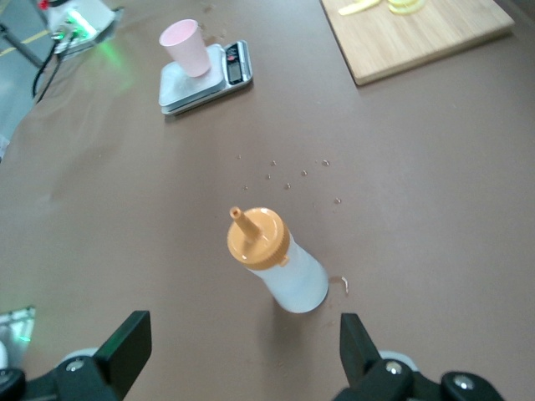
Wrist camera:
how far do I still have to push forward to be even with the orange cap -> about 0.115 metres
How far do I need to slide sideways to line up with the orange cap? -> 0.003 metres to the right
